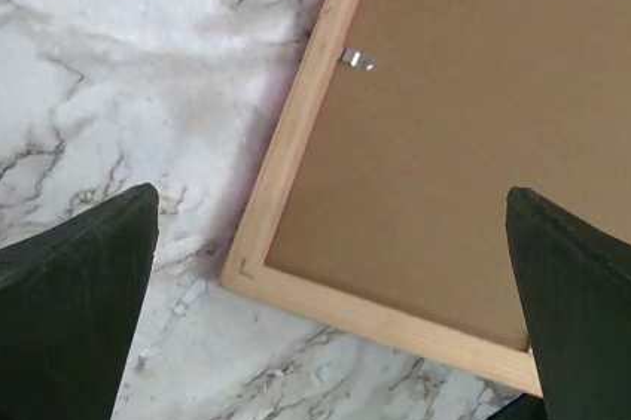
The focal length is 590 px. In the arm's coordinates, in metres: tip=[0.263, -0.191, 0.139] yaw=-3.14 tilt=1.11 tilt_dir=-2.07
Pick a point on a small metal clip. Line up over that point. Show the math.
Small metal clip: pixel (354, 58)
Going straight down, the gripper lands at: (128, 178)
Offset right in the image ≈ 0.103 m
Offset up in the image ≈ 0.057 m
Image right, in the arm's axes = (cos(yaw), sin(yaw)) = (cos(-3.14), sin(-3.14)) = (-1.000, -0.002)
Image up, in the arm's axes = (-sin(yaw), cos(yaw)) = (0.002, -1.000)
Move = offset right · image right + offset up · image up = 0.103 · (-1.000, -0.002) + 0.057 · (0.002, -1.000) = (-0.103, -0.057) m
Goal = tip + move = (0.263, -0.191) + (-0.103, -0.057) = (0.160, -0.248) m
Distance to move = √((-0.103)² + (-0.057)²) = 0.118 m
Lined up before moving (within 0.02 m)? 0.118 ≥ 0.02, so no
